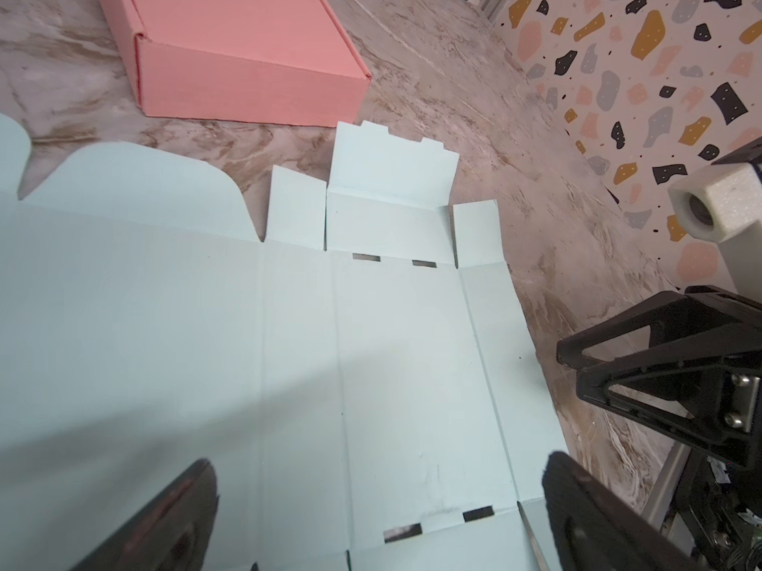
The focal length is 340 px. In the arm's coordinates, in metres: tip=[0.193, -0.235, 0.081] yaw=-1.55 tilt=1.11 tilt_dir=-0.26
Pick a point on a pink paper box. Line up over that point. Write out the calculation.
Pink paper box: pixel (236, 46)
Where the gripper would land: (293, 497)
Offset right in the image: about -0.076 m
Offset up in the image: about 0.207 m
Image right, in the arm's axes = (cos(yaw), sin(yaw)) = (cos(-1.55), sin(-1.55)) = (0.021, -1.000)
Image up, in the arm's axes = (-sin(yaw), cos(yaw)) = (1.000, 0.021)
Move = offset right * image right + offset up * image up = -0.076 * (0.021, -1.000) + 0.207 * (1.000, 0.021) = (0.205, 0.080) m
New position = tip + move = (0.193, -0.235) + (0.205, 0.080) = (0.398, -0.155) m
Distance to move = sqrt(0.205^2 + 0.080^2) = 0.220 m
Already lined up (within 0.02 m)? 0.220 >= 0.02, so no
